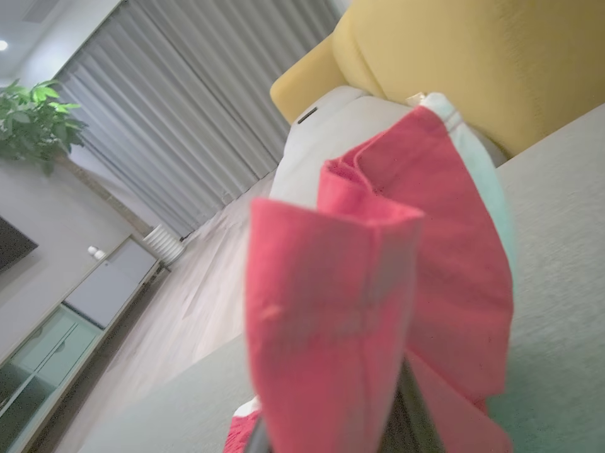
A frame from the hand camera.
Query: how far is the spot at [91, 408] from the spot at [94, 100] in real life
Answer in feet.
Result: 10.2 feet
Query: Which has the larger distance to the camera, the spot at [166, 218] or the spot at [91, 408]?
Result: the spot at [166, 218]
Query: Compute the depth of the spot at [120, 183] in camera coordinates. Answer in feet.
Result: 12.6 feet
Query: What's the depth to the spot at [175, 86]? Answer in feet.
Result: 11.5 feet
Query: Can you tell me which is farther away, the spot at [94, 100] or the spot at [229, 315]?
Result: the spot at [94, 100]
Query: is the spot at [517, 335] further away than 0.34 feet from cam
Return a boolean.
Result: true
